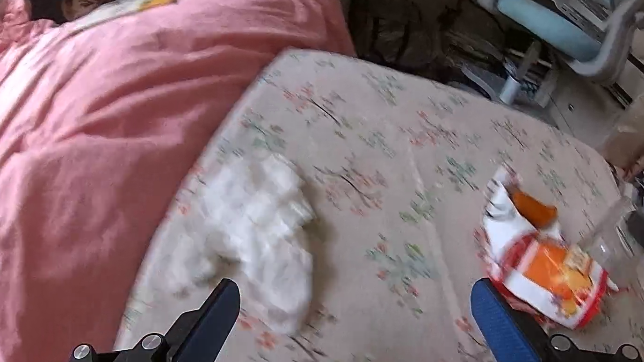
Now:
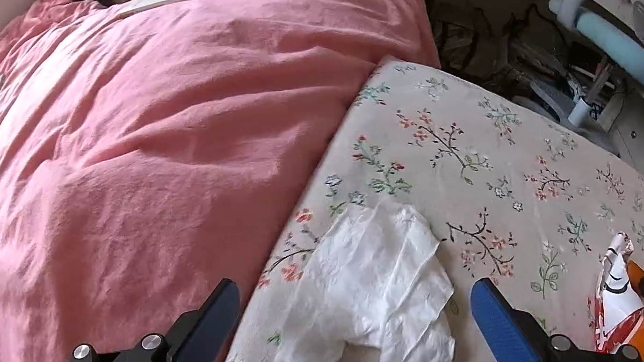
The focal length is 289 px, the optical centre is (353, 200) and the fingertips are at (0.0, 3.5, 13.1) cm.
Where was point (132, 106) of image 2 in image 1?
[80, 104]
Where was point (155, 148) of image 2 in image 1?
[95, 130]
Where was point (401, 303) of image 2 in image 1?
[260, 221]
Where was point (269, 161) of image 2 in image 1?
[175, 132]
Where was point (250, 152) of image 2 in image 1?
[161, 127]
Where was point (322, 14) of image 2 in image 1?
[230, 18]
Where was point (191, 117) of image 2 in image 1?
[121, 106]
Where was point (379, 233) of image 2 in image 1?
[249, 174]
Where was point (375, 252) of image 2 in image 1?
[245, 188]
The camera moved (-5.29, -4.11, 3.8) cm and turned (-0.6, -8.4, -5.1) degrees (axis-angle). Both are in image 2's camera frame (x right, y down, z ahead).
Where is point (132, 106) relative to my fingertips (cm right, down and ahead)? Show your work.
In image 1: (80, 104)
Lens distortion: too large to triangulate
Estimated depth ≈ 14.5 cm
Right of the camera ≈ -14.9 cm
Down from the camera ≈ -6.4 cm
From the fingertips = (right, down, depth) − fingertips = (-14.9, -6.4, 14.5) − (0.0, 3.5, 13.1) = (-14.9, -9.9, 1.4) cm
Would closing now pinch that exact spot? no
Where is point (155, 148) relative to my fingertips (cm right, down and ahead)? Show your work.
In image 1: (95, 130)
Lens distortion: too large to triangulate
Estimated depth ≈ 13.7 cm
Right of the camera ≈ -11.5 cm
Down from the camera ≈ -3.0 cm
From the fingertips = (right, down, depth) − fingertips = (-11.5, -3.0, 13.7) − (0.0, 3.5, 13.1) = (-11.5, -6.5, 0.6) cm
Would closing now pinch that exact spot? no
